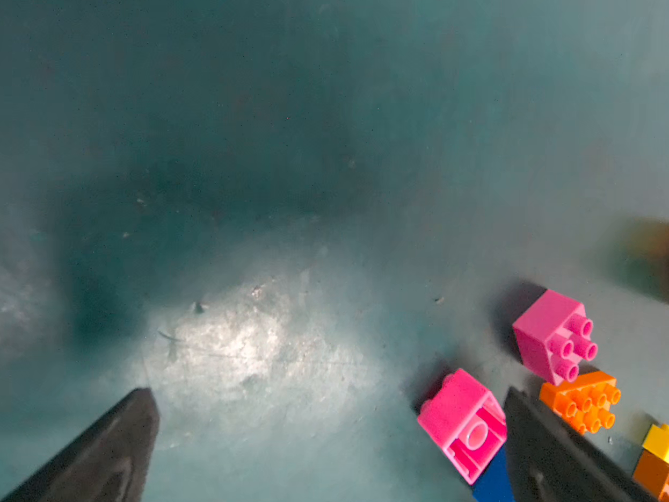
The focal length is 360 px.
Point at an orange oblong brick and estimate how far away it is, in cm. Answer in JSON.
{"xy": [580, 401], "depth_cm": 21.0}
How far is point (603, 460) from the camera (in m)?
0.07
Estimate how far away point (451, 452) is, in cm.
15.3
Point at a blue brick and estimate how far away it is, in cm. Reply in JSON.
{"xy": [494, 495], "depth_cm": 16.4}
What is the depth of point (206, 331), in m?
0.12
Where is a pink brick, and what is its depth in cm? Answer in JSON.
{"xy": [462, 419], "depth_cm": 15.2}
